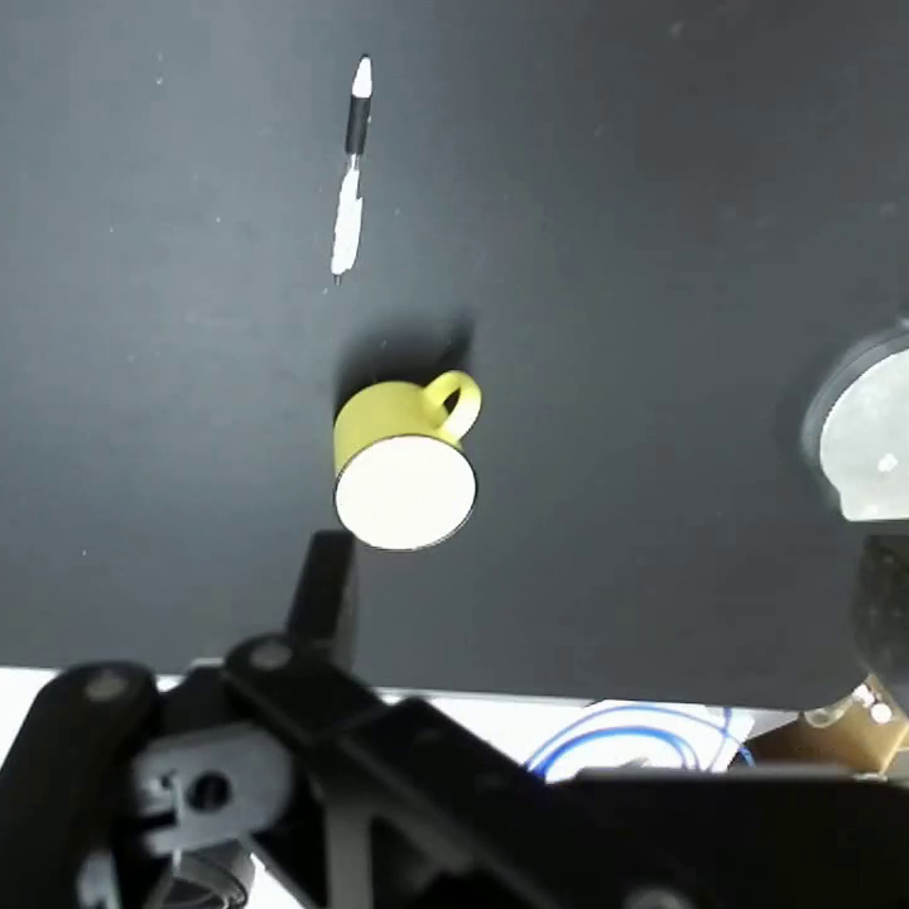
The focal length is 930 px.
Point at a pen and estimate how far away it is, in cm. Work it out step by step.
Position in the image: (351, 190)
Opposite edges: (343, 272), (364, 55)
Apparent size = sqrt((364 - 343)^2 + (272 - 55)^2) = 218 px
True size ≈ 13.3 cm
Depth = focal length * true size / apparent size = 930 * 13.3 / 218 = 56.7 cm
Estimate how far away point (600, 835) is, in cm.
7.6
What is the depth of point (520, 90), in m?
0.565
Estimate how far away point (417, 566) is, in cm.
76.6
